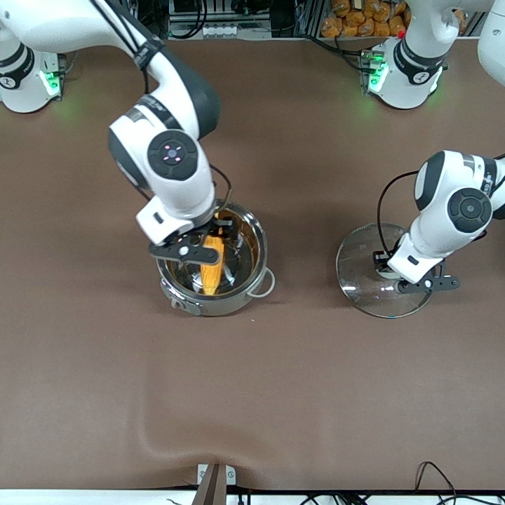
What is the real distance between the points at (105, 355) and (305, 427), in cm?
46.6
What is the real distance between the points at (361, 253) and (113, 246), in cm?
60.4
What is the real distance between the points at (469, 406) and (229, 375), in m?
0.520
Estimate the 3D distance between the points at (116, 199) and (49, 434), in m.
0.571
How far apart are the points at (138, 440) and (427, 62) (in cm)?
109.3
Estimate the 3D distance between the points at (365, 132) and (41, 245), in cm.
89.4
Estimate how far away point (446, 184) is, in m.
0.747
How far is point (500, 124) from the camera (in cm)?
124.3
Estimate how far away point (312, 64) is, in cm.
131.2
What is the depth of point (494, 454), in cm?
95.9
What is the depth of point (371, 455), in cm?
96.3
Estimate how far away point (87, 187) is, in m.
1.200
